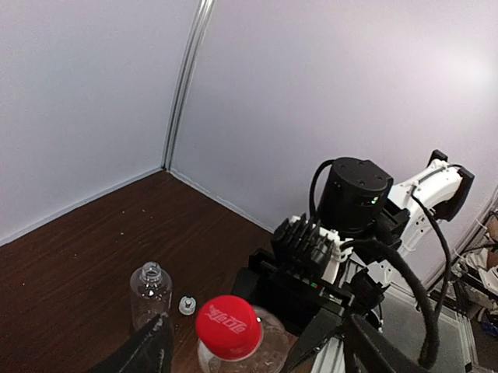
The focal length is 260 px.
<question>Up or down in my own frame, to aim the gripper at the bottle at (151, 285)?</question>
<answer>In the gripper frame, pointing straight at the bottle at (151, 285) requires the gripper to move down.</answer>
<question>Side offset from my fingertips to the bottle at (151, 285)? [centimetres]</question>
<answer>Just about 15.6 cm to the left.</answer>
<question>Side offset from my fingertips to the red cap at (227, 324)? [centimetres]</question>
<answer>Just about 1.5 cm to the left.</answer>
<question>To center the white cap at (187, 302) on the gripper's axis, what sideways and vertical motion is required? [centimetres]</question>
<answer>You'd move 13.9 cm to the left and 30.6 cm down.</answer>
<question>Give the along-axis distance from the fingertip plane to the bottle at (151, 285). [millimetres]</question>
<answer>Approximately 197 mm.</answer>
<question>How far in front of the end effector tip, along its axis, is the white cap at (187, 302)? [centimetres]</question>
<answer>About 28.2 cm along the axis.</answer>
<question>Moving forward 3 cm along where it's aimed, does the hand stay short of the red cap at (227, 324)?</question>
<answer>no</answer>
